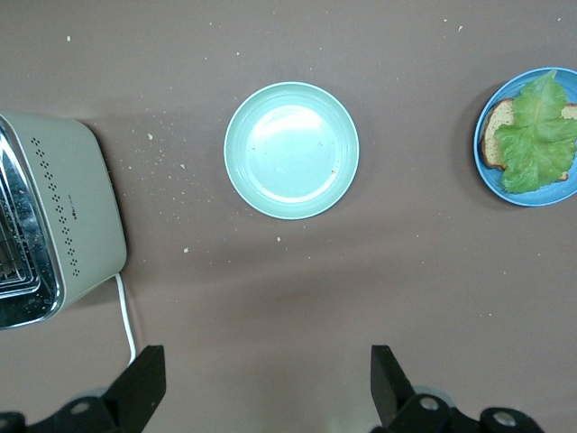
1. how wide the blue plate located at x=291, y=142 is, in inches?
7.8 inches
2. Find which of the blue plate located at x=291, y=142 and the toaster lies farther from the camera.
the blue plate
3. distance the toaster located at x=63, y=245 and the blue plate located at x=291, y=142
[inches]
12.9 inches
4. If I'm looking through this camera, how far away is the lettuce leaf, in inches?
19.4 inches
